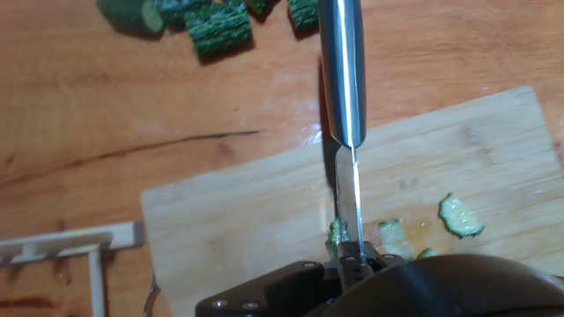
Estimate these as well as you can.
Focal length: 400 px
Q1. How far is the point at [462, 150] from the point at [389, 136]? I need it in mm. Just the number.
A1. 62

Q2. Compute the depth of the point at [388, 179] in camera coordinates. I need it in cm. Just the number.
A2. 34.2

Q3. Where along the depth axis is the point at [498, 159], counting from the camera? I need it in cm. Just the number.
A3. 33.7

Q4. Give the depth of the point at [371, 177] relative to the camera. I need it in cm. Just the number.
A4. 34.3

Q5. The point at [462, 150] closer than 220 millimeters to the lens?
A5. No

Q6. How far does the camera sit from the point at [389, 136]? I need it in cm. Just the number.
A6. 34.9

